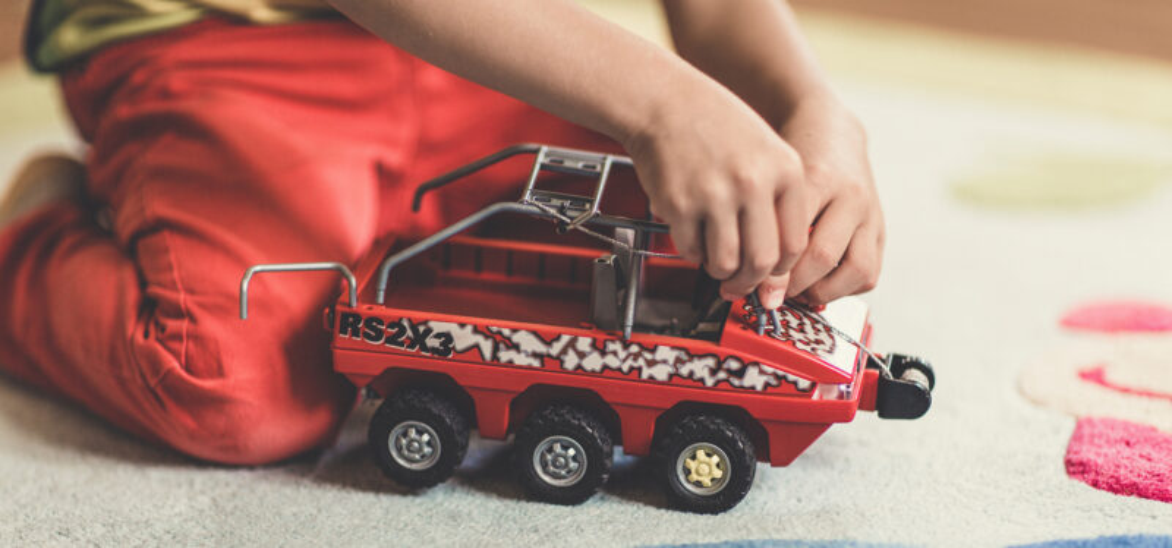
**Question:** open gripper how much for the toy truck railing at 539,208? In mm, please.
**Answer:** 115 mm.

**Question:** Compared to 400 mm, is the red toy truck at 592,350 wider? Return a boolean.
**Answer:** False

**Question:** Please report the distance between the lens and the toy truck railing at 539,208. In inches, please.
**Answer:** 29.4 in.

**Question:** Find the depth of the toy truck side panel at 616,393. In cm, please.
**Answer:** 76.3 cm.

